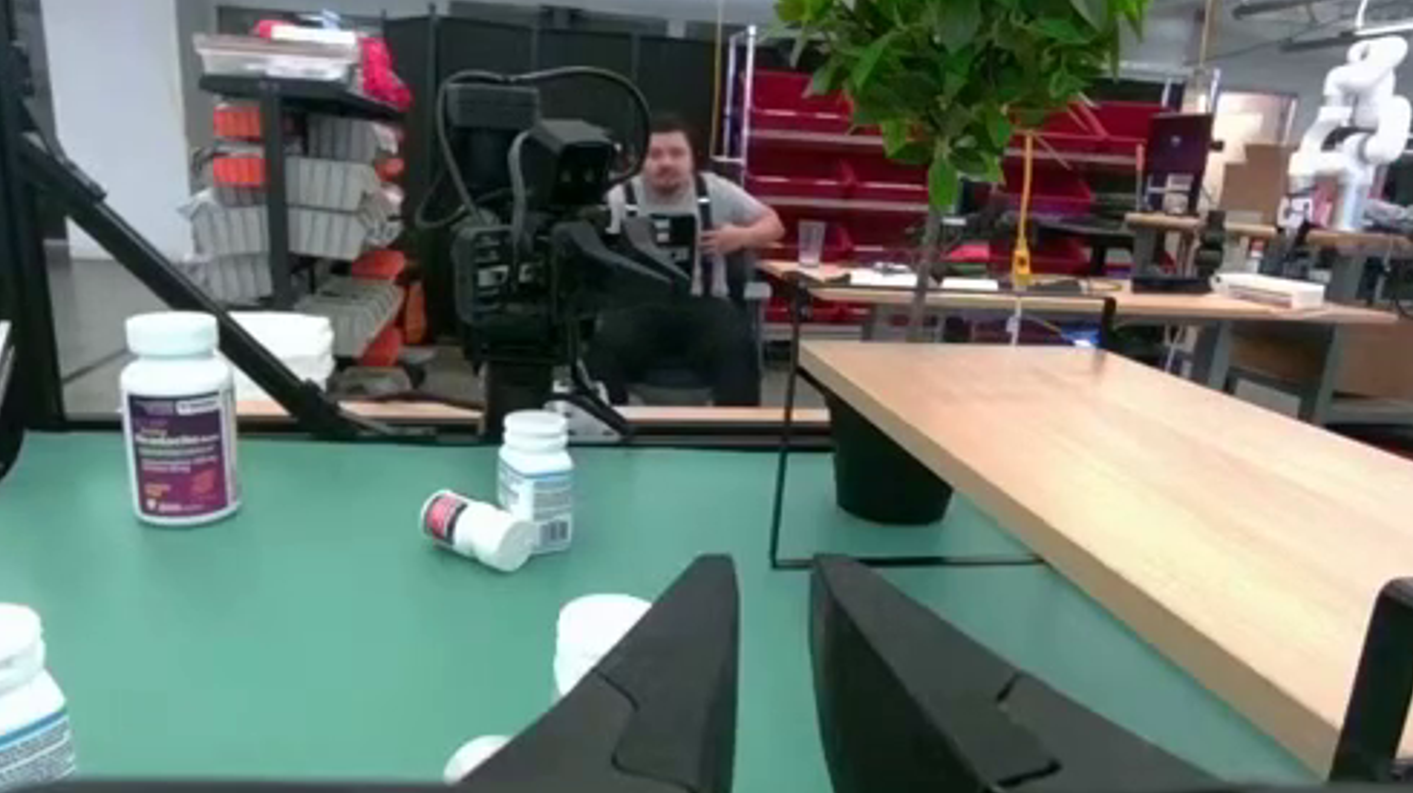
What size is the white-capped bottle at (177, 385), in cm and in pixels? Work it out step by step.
Physical size ≈ 13.0 cm
Endpoints: (174, 312), (183, 522)
Apparent size = √((183 - 174)² + (522 - 312)²) = 210 px
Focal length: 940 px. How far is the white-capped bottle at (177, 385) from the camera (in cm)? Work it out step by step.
Distance = focal length · physical size / apparent size = 940 · 13.0 / 210 = 58.2 cm
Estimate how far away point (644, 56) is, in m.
4.06
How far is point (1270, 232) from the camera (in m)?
3.09
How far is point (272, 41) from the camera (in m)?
2.38
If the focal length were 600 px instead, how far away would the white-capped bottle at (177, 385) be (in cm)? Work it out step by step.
Distance = focal length · physical size / apparent size = 600 · 13.0 / 210 = 37.1 cm
